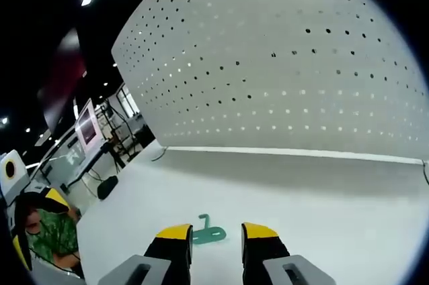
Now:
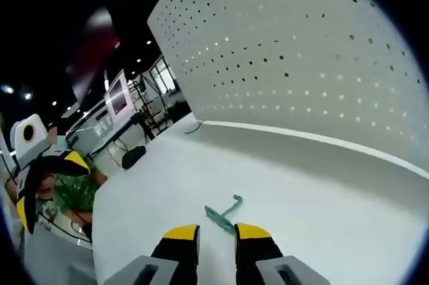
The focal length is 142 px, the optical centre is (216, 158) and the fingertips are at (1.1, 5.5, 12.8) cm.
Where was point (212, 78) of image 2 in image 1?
[174, 105]
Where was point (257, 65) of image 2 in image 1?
[220, 88]
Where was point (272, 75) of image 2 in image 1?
[236, 97]
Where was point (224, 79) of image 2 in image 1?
[185, 105]
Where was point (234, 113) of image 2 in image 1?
[197, 137]
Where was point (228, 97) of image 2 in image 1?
[190, 122]
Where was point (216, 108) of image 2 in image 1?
[179, 134]
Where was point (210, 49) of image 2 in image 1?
[170, 78]
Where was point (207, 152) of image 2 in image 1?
[174, 178]
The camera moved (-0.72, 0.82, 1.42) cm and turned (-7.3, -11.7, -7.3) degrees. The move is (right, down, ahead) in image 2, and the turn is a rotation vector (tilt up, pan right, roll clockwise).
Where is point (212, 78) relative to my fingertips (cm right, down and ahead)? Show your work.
Match in image 1: (174, 105)
Lens distortion: too large to triangulate
Depth by eye ≈ 25.1 cm
Right of the camera ≈ -0.8 cm
Down from the camera ≈ -16.0 cm
From the fingertips = (right, down, depth) - fingertips = (-0.8, -16.0, 25.1) - (1.1, 5.5, 12.8) = (-1.9, -21.5, 12.3) cm
Between the fingers? no
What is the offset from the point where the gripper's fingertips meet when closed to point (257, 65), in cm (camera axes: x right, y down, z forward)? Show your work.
Match in image 1: (220, 88)
Lens distortion: too large to triangulate
Depth by eye ≈ 17.1 cm
Right of the camera ≈ 5.9 cm
Down from the camera ≈ -13.8 cm
From the fingertips = (right, down, depth) - fingertips = (5.9, -13.8, 17.1) - (1.1, 5.5, 12.8) = (4.8, -19.3, 4.3) cm
Between the fingers? no
